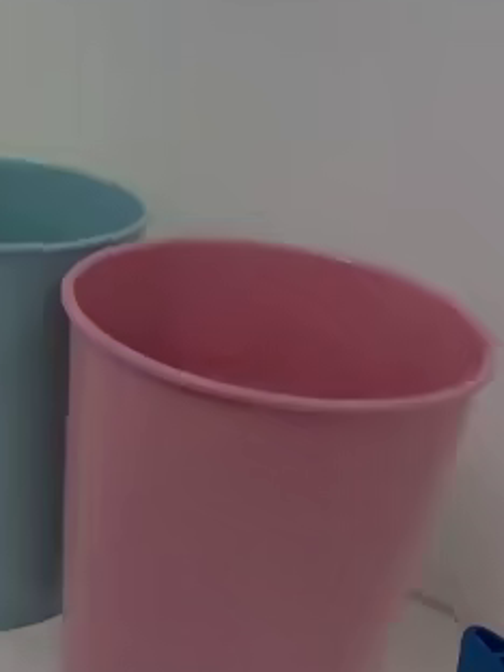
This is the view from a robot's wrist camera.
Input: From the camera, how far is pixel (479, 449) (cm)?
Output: 48.5 cm.
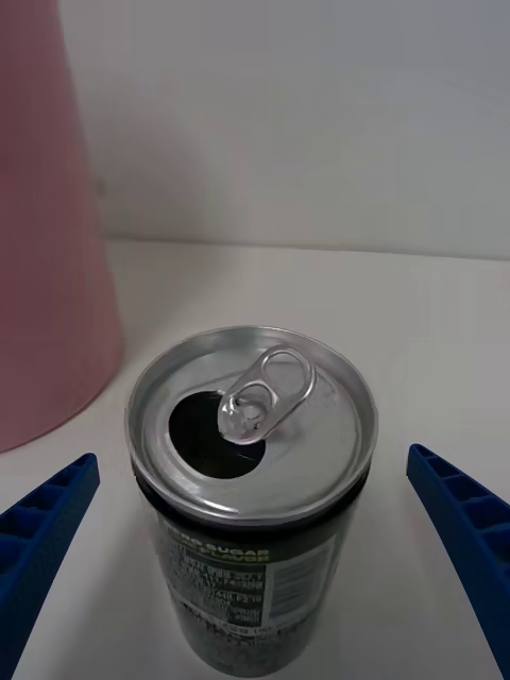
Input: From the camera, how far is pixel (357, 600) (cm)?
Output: 14.9 cm.
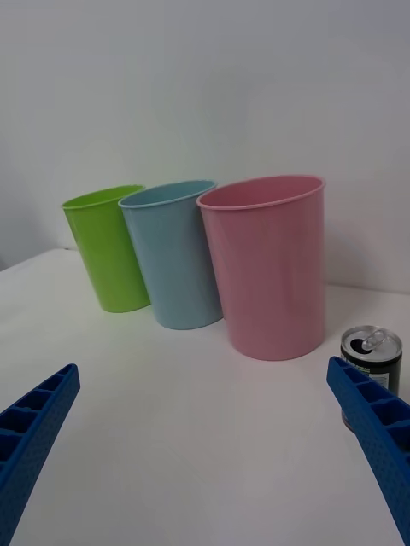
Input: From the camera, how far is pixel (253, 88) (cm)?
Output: 54.3 cm.
